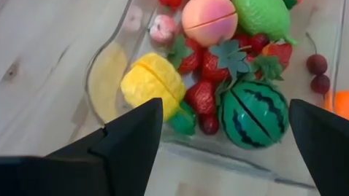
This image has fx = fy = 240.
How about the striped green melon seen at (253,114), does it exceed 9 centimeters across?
nope
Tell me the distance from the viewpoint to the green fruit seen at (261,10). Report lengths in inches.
9.0 inches
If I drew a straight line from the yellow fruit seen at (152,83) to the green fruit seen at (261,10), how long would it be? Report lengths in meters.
0.126 meters
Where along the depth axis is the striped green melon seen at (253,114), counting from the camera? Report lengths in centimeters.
18.7 centimeters
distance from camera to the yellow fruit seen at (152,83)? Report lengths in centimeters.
18.5 centimeters
